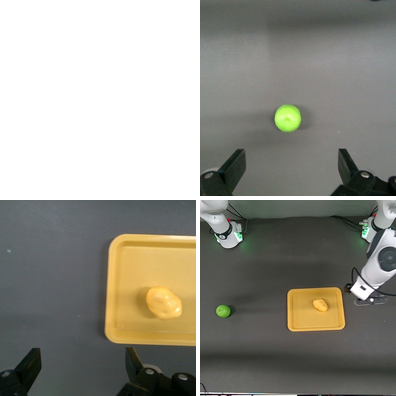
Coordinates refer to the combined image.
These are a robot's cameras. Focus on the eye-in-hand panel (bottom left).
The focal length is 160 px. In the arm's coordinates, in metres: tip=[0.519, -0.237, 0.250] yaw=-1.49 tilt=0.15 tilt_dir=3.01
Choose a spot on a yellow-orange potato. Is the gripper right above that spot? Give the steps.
Yellow-orange potato: at (163, 302)
Going straight down, the gripper lands at: (92, 299)
Gap right in the picture ≈ 0.158 m
Gap up in the picture ≈ 0.004 m
Picture right, in the arm's axes = (cos(yaw), sin(yaw)) = (cos(-1.49), sin(-1.49)) = (0.081, -0.997)
Picture up, in the arm's axes = (-sin(yaw), cos(yaw)) = (0.997, 0.081)
Move = gap right × picture right + gap up × picture up = 0.158 × (0.081, -0.997) + 0.004 × (0.997, 0.081) = (0.017, -0.157) m
Target = tip + move = (0.519, -0.237) + (0.017, -0.157) = (0.536, -0.394) m
Distance to move = √(0.017² + (-0.157)²) = 0.158 m
Lined up (within 0.02 m)? 0.158 ≥ 0.02, so no
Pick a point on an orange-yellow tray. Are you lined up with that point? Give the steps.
Orange-yellow tray: at (110, 293)
Going straight down, the gripper lands at: (92, 299)
Gap right in the picture ≈ 0.043 m
Gap up in the picture ≈ 0.022 m
Picture right, in the arm's axes = (cos(yaw), sin(yaw)) = (cos(-1.49), sin(-1.49)) = (0.081, -0.997)
Picture up, in the arm's axes = (-sin(yaw), cos(yaw)) = (0.997, 0.081)
Move = gap right × picture right + gap up × picture up = 0.043 × (0.081, -0.997) + 0.022 × (0.997, 0.081) = (0.025, -0.041) m
Target = tip + move = (0.519, -0.237) + (0.025, -0.041) = (0.544, -0.278) m
Distance to move = √(0.025² + (-0.041)²) = 0.048 m
Lined up (within 0.02 m)? 0.048 ≥ 0.02, so no
